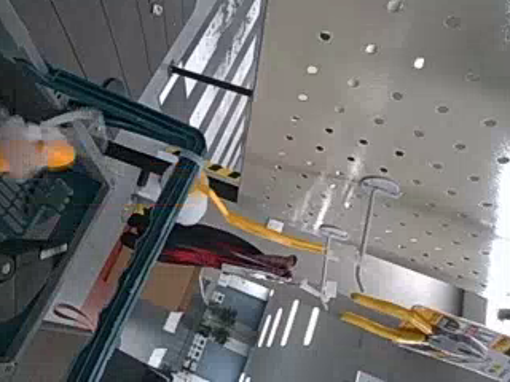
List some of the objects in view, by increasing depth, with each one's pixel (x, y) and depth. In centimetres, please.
1. teal plastic crate: [118, 112]; 21.5 cm
2. yellow plastic strap: [243, 223]; 31.4 cm
3. metal pegboard hook: [375, 185]; 32.7 cm
4. yellow plastic strap: [391, 309]; 40.5 cm
5. yellow handled pliers: [418, 328]; 41.7 cm
6. yellow plastic strap: [399, 336]; 42.0 cm
7. metal pegboard hook: [330, 231]; 46.1 cm

